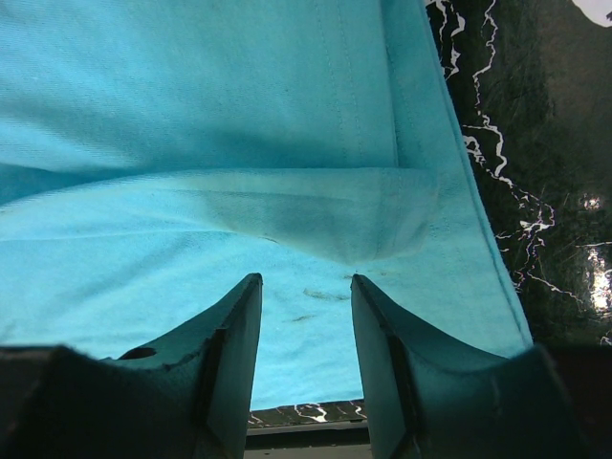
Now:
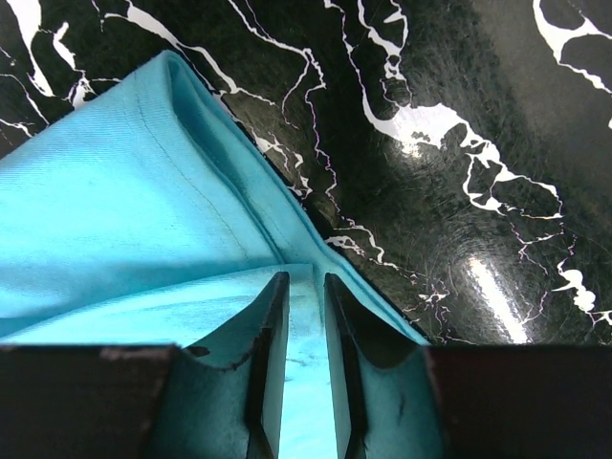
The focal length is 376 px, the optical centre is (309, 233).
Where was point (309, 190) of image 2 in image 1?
[454, 70]
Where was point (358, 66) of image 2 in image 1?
out of view
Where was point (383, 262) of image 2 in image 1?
[500, 176]
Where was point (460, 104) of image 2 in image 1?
out of view
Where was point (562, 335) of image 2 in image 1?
out of view
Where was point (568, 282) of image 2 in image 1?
out of view
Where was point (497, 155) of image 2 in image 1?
out of view
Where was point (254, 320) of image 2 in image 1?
on the gripper
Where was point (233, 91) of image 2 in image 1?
out of view
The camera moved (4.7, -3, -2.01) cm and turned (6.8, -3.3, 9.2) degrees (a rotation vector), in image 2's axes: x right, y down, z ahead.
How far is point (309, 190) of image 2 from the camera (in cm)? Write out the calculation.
In image 1: (454, 70)
Lens distortion: small
With the camera's turn undone = (454, 70) rotated by (-6.8, 3.3, -9.2) degrees = (448, 96)
Shift in x = 448 - 309 = 139 px
Pixels from centre = 448 - 309 = 139 px
Depth = (focal length * move right - pixels from centre * move ahead) / shift = (376 * 4.7 - 139 * (-2.01)) / 139 = (1767.2 - (-279.39)) / 139 = 2046.59 / 139 = 14.7 cm
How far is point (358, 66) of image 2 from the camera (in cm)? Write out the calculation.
In image 1: out of view, so can't triangulate
Estimated depth ≈ 11.9 cm
